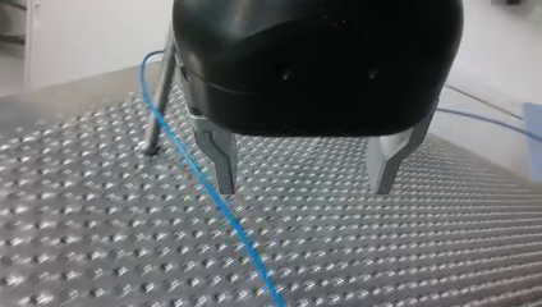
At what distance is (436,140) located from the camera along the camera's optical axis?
0.725 meters

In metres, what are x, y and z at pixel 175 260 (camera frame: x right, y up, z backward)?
(-0.067, -0.063, -0.260)

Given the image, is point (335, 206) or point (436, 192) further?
point (436, 192)

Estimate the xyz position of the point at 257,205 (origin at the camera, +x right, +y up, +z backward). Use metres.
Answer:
(-0.016, -0.035, -0.346)

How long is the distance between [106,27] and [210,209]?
1.332 metres

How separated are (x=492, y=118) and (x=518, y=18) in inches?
14.00

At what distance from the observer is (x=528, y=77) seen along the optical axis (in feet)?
4.078

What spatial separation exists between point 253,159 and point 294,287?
168mm

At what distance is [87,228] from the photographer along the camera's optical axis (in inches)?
10.11

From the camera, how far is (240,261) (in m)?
0.281

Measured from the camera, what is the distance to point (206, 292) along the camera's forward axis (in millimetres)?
248

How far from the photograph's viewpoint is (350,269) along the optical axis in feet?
1.042

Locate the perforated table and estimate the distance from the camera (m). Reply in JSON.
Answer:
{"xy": [96, 224], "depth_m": 0.263}

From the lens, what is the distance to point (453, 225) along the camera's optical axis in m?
0.449

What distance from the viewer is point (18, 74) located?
1735mm

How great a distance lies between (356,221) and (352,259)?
2.32 inches

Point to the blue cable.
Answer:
[211, 192]

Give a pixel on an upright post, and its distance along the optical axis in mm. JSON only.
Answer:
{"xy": [159, 96], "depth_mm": 330}

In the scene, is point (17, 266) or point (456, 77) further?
point (456, 77)

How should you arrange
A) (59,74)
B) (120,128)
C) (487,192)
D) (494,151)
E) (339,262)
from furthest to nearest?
(59,74) > (494,151) > (487,192) > (120,128) > (339,262)
